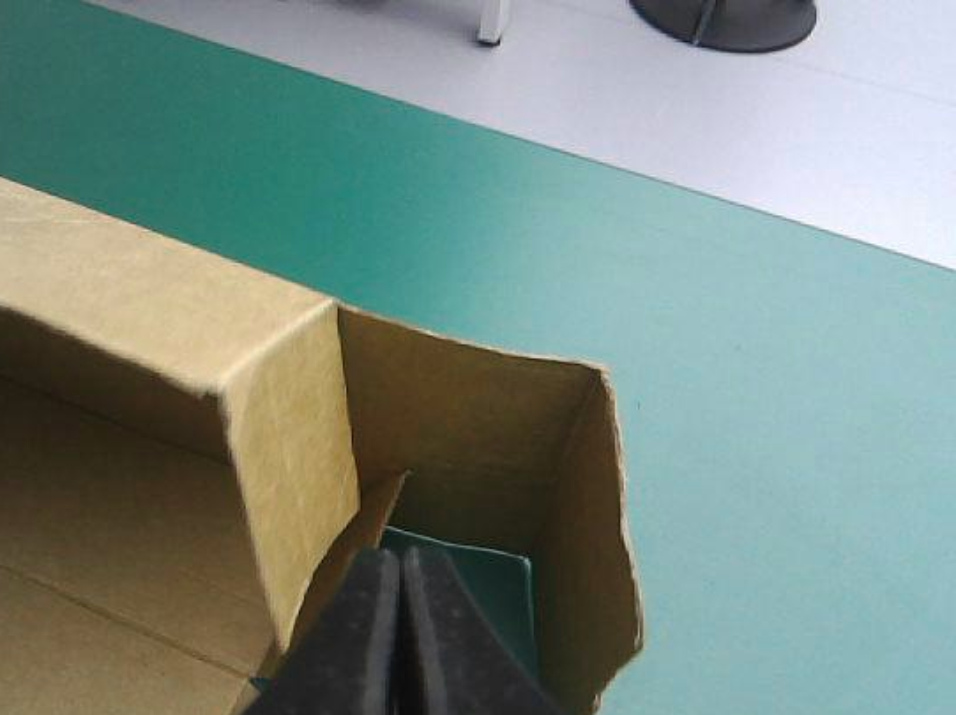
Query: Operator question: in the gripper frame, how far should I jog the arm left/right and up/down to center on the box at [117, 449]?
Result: 15.2 cm to the left and 13.1 cm down.
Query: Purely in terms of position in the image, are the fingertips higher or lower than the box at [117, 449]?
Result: Lower.
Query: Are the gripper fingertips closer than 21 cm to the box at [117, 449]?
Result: Nope.
